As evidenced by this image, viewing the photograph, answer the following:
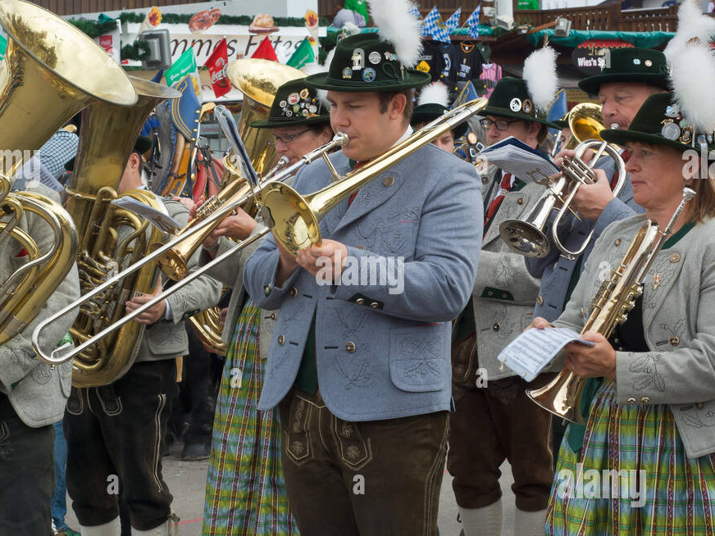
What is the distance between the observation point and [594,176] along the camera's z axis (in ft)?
14.5

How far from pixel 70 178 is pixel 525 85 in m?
2.03

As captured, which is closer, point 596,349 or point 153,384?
point 596,349

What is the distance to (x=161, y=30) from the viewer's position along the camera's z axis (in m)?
11.7

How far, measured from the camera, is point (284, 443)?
12.1 ft

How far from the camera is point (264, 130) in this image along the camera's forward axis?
563 cm

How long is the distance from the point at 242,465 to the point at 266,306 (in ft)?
4.56

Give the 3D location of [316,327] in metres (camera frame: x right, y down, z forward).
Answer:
(-0.12, 0.18, 3.59)

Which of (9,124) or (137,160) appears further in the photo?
(137,160)

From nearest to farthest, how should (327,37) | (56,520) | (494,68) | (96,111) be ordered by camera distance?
(96,111)
(56,520)
(494,68)
(327,37)

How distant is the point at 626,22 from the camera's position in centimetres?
2029

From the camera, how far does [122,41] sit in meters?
12.7

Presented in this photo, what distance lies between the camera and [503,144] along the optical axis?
14.3 feet

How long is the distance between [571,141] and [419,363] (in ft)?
6.84

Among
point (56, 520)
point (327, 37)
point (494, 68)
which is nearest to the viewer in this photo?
point (56, 520)

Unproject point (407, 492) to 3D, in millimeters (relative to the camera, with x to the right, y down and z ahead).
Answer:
(145, 644, 3468)

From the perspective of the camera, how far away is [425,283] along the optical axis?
3428 millimetres

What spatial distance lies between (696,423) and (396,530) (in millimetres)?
905

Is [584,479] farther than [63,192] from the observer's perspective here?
No

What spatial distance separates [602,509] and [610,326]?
53cm

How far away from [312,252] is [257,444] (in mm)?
1884

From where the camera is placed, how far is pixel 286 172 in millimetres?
3781

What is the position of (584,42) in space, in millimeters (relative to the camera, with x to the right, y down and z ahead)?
(3210, -3195, 17303)
